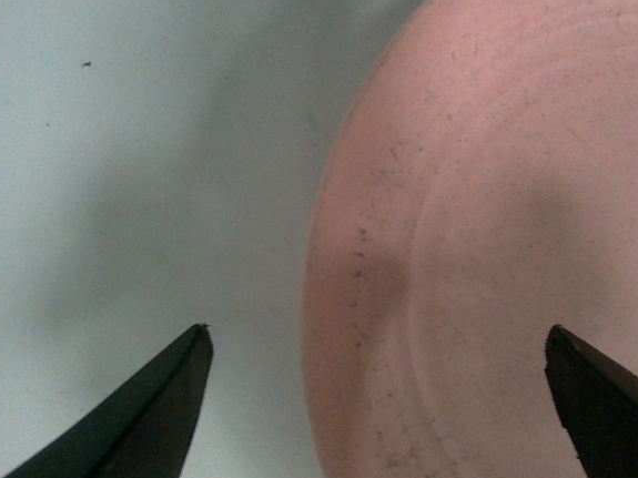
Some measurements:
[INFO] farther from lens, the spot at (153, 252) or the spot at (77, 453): The spot at (153, 252)
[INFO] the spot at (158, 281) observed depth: 131 mm
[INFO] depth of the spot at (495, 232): 131 mm
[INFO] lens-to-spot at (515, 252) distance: 131 mm
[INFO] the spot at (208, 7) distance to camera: 137 mm
